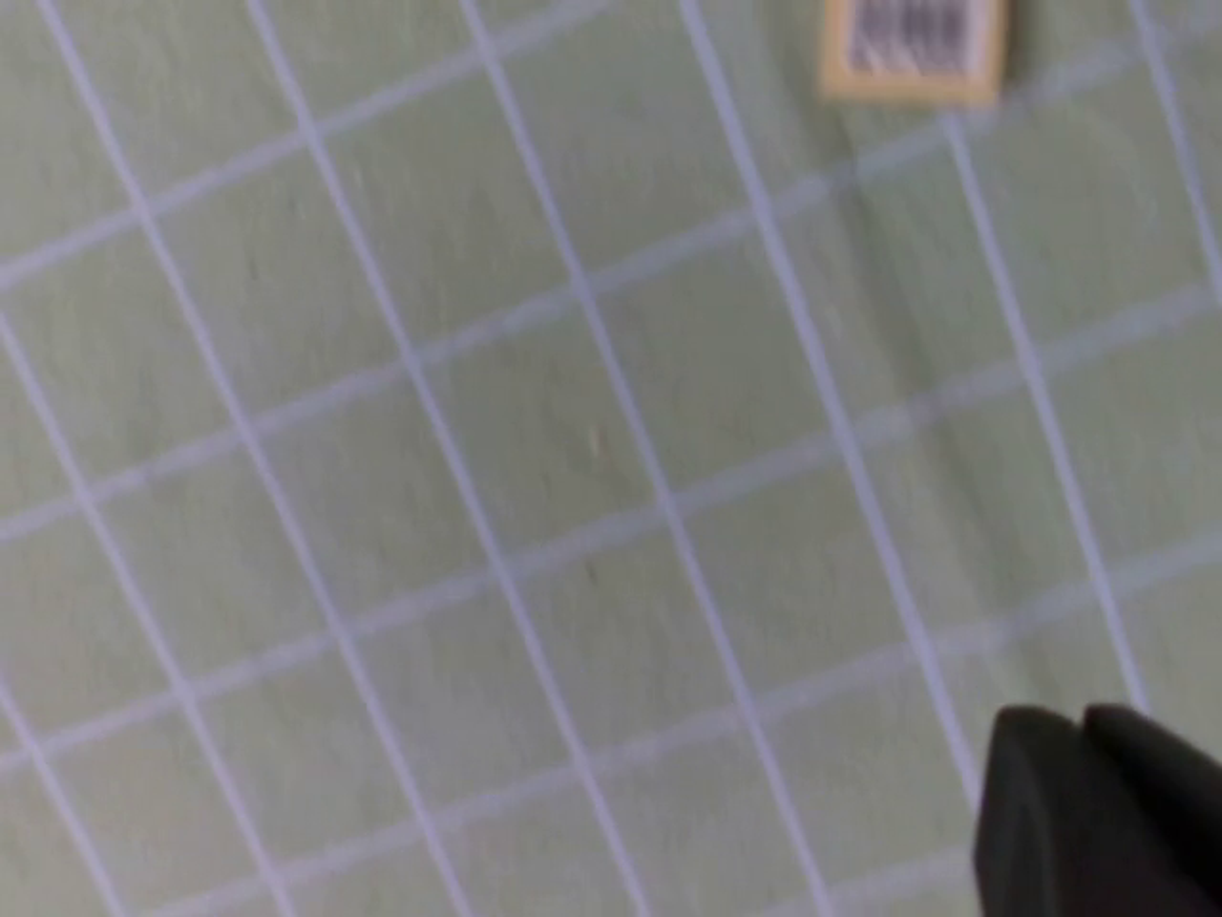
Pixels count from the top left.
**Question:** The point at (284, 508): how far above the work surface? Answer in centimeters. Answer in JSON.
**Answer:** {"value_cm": 0.0}

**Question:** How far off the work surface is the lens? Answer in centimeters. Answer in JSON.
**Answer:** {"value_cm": 25.1}

